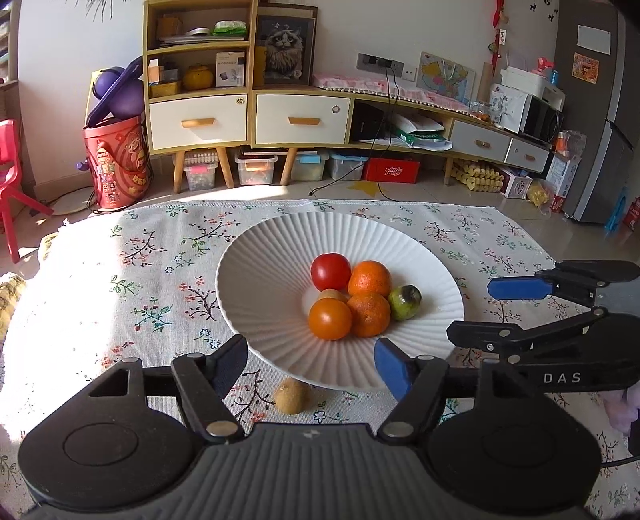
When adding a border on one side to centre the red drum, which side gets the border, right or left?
left

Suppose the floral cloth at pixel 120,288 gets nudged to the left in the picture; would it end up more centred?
no

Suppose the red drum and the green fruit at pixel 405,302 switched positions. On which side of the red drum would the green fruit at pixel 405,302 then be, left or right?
left

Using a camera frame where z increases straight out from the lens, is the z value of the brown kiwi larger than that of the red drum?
no

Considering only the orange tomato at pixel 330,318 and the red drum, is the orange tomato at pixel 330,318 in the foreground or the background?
the foreground

